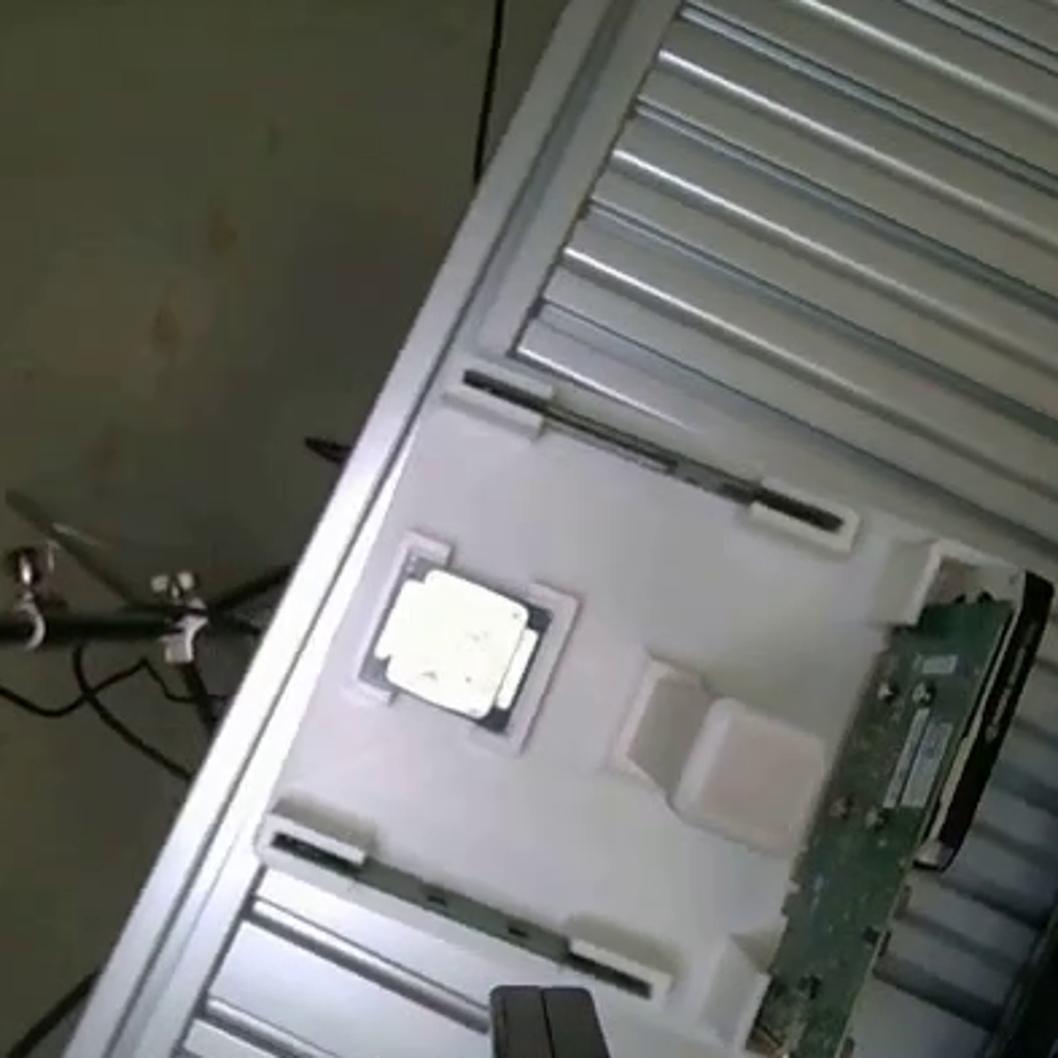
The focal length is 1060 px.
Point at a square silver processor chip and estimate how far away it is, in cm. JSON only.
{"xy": [456, 642], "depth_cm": 36.0}
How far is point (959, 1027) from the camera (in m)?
0.376
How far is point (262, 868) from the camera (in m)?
0.385
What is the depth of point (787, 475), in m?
0.380
